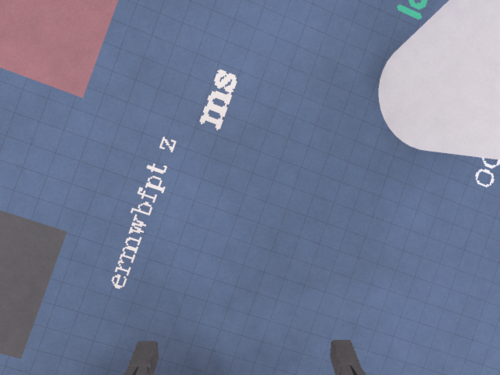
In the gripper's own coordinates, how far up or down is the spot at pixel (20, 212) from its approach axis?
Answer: 5.1 cm up
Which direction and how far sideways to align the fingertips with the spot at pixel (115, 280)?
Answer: 5.7 cm left
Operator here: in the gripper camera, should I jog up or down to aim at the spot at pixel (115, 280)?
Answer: Up
